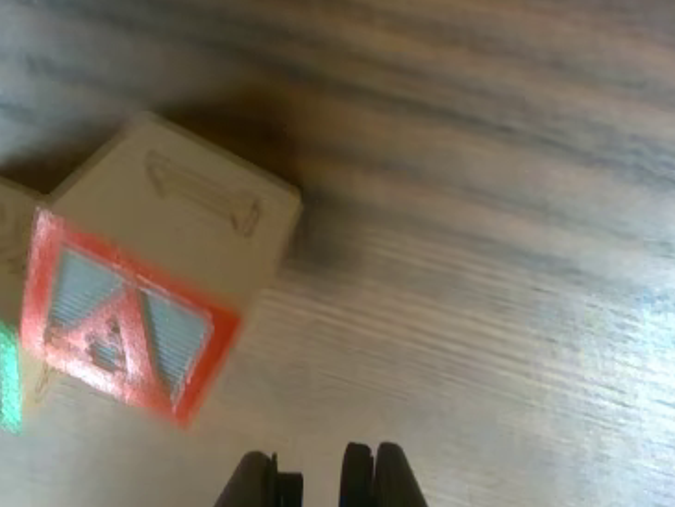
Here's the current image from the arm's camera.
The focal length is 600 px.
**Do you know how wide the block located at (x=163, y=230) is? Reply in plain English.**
The block located at (x=163, y=230) is approximately 0.030 m in width.

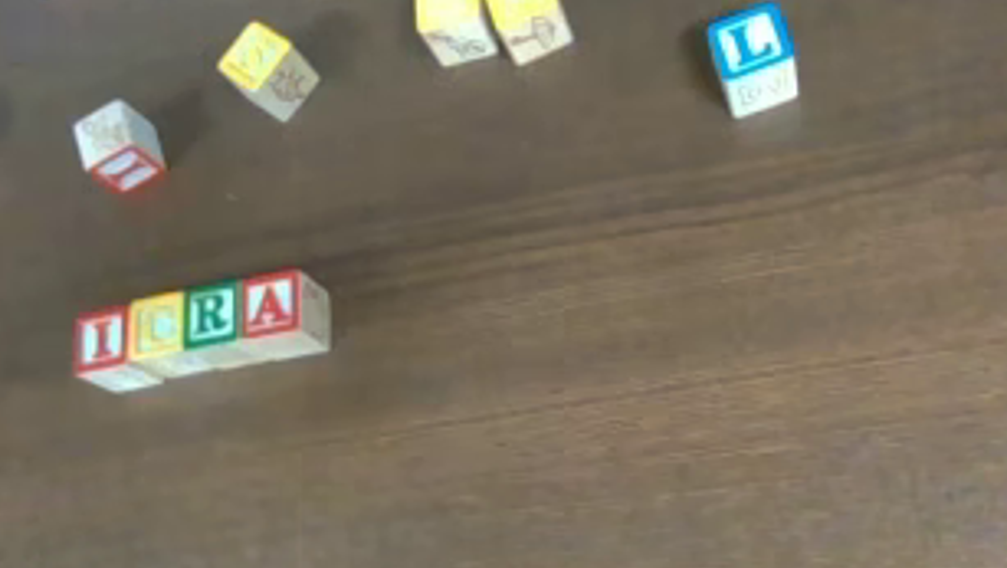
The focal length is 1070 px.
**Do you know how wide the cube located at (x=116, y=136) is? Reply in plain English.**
The cube located at (x=116, y=136) is approximately 0.039 m in width.

